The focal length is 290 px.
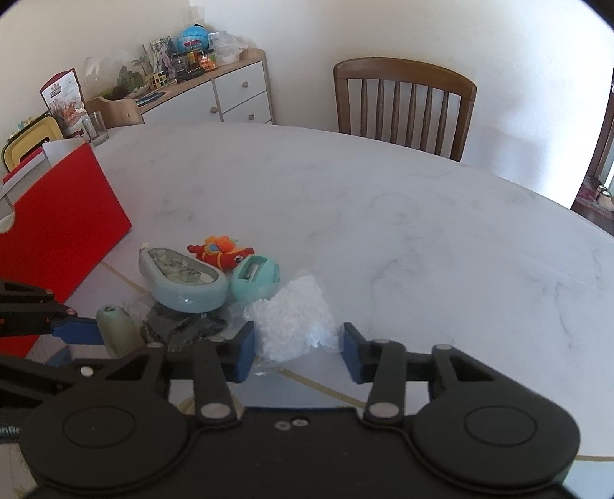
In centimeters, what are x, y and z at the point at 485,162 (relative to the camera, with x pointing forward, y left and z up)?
(83.7, -66.9, 36.4)

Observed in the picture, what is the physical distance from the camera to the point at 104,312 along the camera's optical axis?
139 millimetres

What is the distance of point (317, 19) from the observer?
0.724m

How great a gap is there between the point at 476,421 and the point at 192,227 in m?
0.265

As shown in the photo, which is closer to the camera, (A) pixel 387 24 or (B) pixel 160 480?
(B) pixel 160 480

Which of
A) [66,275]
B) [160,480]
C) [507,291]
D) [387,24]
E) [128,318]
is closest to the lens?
[160,480]

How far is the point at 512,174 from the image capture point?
31.77 inches

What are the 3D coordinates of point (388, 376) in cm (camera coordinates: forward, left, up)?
(7.2, -2.4, -3.1)

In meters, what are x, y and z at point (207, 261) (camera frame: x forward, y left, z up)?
(0.211, 0.072, 0.000)

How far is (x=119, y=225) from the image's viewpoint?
0.252 m

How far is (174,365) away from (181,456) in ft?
0.145

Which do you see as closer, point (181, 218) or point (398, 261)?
point (398, 261)

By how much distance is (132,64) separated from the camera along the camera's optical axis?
26.37 inches

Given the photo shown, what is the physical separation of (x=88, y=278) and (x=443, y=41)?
1040mm

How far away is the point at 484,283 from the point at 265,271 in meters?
0.162

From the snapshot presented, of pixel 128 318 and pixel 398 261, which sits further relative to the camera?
pixel 398 261

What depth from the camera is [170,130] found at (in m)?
0.472

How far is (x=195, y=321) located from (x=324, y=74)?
103.3cm

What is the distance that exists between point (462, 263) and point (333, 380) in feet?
0.443

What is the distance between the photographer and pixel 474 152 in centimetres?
83.9

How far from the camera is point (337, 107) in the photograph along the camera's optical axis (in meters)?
0.855

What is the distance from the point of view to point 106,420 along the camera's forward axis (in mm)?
45

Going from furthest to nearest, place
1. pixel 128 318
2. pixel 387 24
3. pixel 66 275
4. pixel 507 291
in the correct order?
1. pixel 387 24
2. pixel 66 275
3. pixel 507 291
4. pixel 128 318
